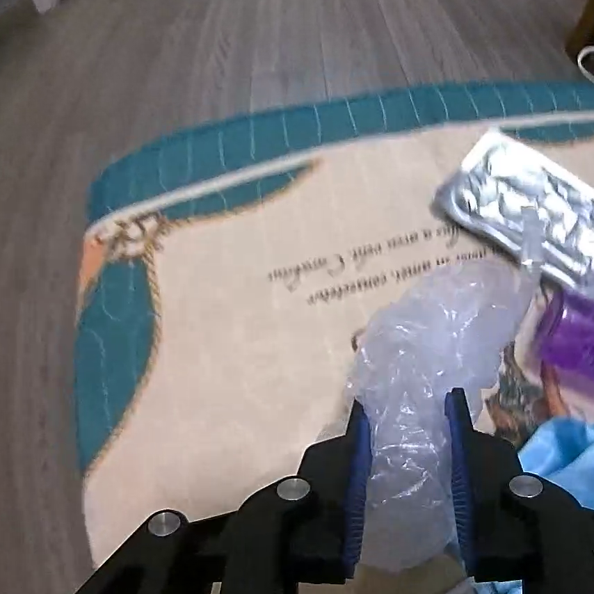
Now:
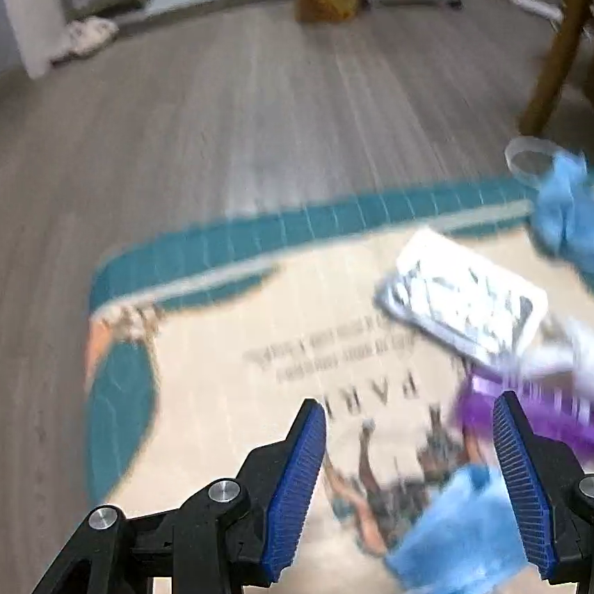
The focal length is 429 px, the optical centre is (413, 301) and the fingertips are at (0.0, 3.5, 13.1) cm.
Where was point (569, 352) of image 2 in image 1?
out of view
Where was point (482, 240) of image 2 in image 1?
[557, 146]
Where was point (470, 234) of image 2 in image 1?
[543, 138]
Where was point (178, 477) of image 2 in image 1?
[180, 426]
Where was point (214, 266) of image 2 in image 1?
[231, 167]
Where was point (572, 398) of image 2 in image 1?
out of view
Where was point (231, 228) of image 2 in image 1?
[254, 120]
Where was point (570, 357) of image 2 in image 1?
out of view
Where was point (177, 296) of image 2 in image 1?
[183, 202]
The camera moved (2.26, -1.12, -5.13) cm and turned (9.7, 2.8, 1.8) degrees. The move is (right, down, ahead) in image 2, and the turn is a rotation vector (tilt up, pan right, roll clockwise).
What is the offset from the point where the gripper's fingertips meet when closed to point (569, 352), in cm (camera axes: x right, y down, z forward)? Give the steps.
In image 1: out of view, so can't triangulate
Depth by eye ≈ 23.3 cm
Right of the camera ≈ 8.9 cm
Down from the camera ≈ 2.9 cm
Offset = (right, down, depth) − fingertips = (8.9, 2.9, 23.3) − (0.0, 3.5, 13.1) = (8.9, -0.6, 10.2) cm
Would the fingertips close on that exact spot? no
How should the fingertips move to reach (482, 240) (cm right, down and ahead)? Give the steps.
In image 1: (557, 146)
Lens distortion: too large to triangulate
Depth by eye ≈ 30.3 cm
Right of the camera = (x − centre x) × depth / focal length = (482 − 413) × 30.3 / 429 = 4.9 cm
Down from the camera = (y − centre y) × depth / focal length = (240 − 301) × 30.3 / 429 = -4.3 cm
Offset = (right, down, depth) − fingertips = (4.9, -4.3, 30.3) − (0.0, 3.5, 13.1) = (4.9, -7.8, 17.2) cm
Would the fingertips close on that exact spot? no
